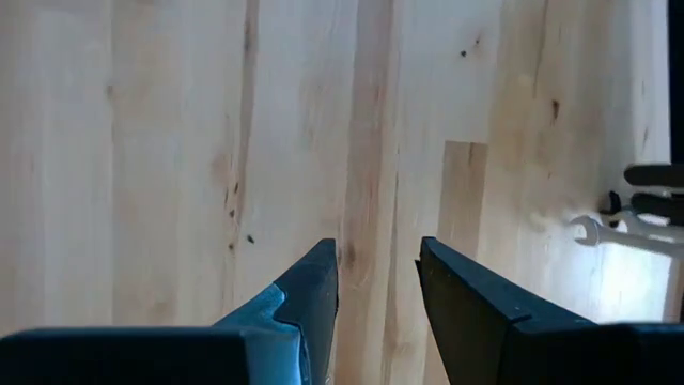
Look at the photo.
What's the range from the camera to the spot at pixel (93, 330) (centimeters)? 3.6cm
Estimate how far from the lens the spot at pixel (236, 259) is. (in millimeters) 279mm
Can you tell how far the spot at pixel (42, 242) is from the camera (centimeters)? 24.6cm
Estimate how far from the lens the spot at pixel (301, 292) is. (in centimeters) 7.0cm
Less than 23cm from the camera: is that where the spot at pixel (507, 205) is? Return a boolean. false
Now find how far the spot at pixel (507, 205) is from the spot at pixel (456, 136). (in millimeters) 86mm
